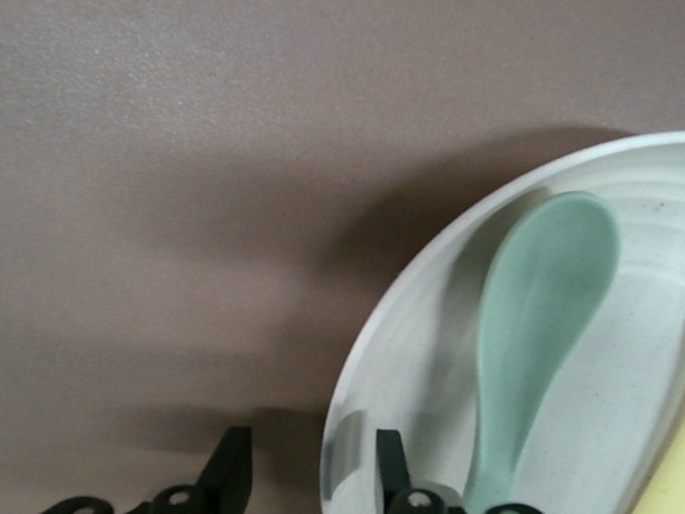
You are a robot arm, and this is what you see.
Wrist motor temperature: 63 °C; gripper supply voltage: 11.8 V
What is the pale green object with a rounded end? It is a spoon.
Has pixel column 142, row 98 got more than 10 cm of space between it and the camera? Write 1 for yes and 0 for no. 1
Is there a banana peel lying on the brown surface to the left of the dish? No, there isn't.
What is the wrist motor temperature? 63 °C
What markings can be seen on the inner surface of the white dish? It has a few small dark specks and faint curved ridges.
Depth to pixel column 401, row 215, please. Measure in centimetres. About 15.9 cm.
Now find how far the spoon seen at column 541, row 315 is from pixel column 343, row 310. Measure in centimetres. About 6.0 cm.
